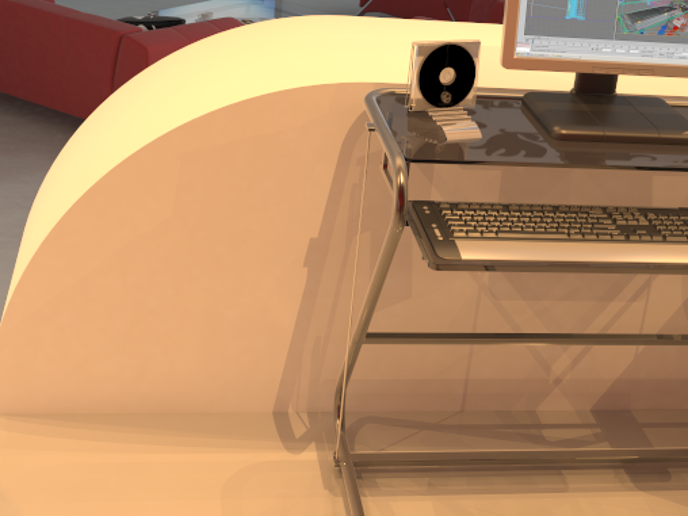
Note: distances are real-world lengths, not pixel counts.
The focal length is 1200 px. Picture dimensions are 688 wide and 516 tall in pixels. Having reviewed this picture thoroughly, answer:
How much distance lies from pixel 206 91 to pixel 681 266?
99 cm

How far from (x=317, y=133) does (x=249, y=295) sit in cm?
37

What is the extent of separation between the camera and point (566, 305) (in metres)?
2.56

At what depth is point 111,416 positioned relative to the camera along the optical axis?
8.23ft

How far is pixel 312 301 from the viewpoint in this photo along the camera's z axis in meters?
2.47

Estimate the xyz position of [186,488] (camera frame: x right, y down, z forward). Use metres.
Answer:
(-0.30, 0.44, 2.32)

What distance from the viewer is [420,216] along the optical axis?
6.54 ft

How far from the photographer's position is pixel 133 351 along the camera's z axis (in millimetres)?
2464

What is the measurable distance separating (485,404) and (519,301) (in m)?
0.26

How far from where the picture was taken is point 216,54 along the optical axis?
8.42 feet

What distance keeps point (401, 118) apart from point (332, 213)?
33 cm

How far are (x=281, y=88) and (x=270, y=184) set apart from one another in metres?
0.19

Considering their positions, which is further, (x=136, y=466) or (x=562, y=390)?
(x=562, y=390)

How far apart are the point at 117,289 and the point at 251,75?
0.50 metres

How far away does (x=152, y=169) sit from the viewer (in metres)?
2.30

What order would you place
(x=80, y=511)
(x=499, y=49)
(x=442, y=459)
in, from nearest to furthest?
1. (x=80, y=511)
2. (x=442, y=459)
3. (x=499, y=49)

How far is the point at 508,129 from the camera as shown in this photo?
2122mm

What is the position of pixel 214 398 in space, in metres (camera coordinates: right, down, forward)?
(-0.27, 0.29, 2.54)

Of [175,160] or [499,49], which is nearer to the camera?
[175,160]

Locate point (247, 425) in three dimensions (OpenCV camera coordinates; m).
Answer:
(-0.20, 0.35, 2.52)

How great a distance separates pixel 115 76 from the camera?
6233mm

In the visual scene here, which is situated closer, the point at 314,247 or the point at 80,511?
the point at 80,511

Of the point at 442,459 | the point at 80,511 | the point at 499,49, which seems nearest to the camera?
the point at 80,511
